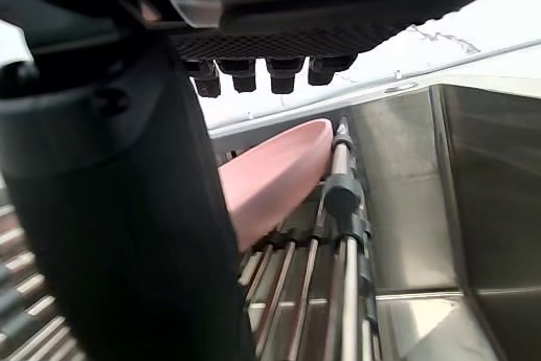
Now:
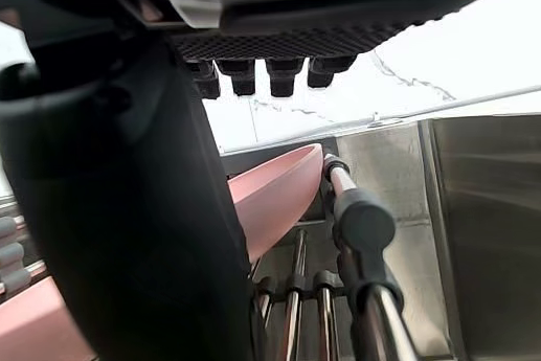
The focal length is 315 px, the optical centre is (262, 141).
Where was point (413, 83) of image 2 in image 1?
[437, 37]
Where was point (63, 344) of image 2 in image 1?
hidden
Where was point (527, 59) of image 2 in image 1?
out of view
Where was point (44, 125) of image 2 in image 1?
on the gripper
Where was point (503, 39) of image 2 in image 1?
out of view
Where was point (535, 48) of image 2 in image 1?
out of view
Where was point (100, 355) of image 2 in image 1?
on the gripper
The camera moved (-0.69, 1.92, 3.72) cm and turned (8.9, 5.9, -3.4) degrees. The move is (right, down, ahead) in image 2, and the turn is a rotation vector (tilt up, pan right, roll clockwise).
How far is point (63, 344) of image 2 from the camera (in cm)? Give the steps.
Same point in image 1: hidden, so can't triangulate
Estimated depth ≈ 10.1 cm
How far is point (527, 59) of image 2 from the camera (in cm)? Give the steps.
Same point in image 1: out of view, so can't triangulate
Estimated depth ≈ 36.3 cm
